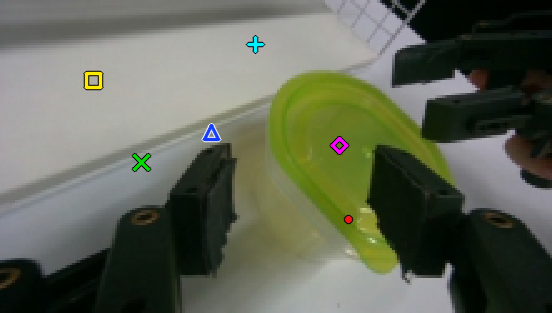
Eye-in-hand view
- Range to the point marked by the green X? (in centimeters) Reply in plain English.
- 15.2 centimeters or so.
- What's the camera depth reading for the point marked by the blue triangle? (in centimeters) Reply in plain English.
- It's about 18.2 centimeters away.
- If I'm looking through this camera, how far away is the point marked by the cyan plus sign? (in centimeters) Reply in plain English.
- Roughly 23.0 centimeters from the viewpoint.
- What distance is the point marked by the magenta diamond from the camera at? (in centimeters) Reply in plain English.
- Maybe 13.1 centimeters.
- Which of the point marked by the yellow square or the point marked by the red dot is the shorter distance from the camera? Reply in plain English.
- The point marked by the red dot is nearer.
